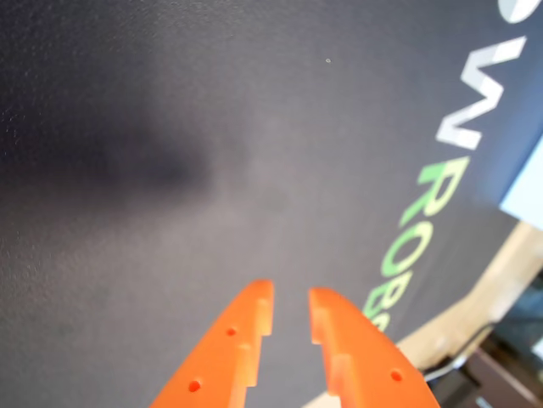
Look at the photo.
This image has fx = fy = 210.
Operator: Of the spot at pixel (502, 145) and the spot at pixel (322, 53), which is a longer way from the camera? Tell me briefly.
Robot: The spot at pixel (502, 145) is the more distant one.
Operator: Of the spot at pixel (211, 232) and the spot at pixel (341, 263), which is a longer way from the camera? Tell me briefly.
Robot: The spot at pixel (341, 263) is the more distant one.
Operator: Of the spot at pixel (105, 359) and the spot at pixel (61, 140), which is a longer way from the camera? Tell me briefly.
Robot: The spot at pixel (105, 359) is the more distant one.
